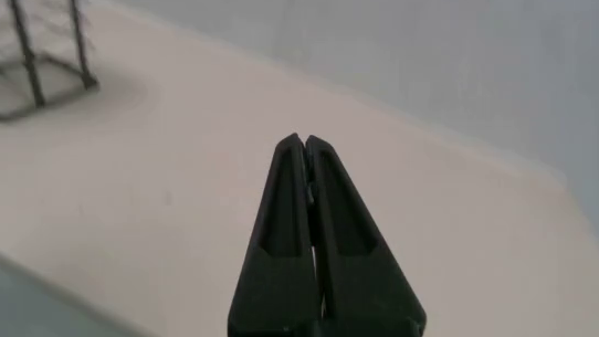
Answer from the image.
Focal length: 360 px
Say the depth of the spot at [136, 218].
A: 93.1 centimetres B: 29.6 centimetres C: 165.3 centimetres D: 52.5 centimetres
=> B
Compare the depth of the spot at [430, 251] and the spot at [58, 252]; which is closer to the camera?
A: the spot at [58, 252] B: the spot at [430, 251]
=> A
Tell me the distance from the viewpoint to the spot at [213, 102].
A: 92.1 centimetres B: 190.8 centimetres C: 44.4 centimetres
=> C
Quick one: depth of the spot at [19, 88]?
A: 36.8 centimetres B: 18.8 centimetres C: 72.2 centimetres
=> A
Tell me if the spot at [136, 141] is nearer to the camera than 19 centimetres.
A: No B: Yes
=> A
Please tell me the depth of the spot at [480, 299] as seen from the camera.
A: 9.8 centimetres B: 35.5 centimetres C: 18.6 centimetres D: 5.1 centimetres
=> B
